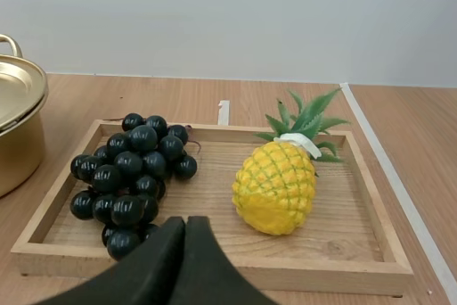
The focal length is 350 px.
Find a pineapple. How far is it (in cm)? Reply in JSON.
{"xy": [277, 188], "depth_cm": 22.6}
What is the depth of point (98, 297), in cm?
6.0
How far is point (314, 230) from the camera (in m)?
0.262
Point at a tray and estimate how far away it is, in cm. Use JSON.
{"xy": [242, 249], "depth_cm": 24.6}
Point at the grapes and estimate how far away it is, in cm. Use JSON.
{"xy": [131, 174], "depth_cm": 24.9}
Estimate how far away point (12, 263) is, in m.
0.242
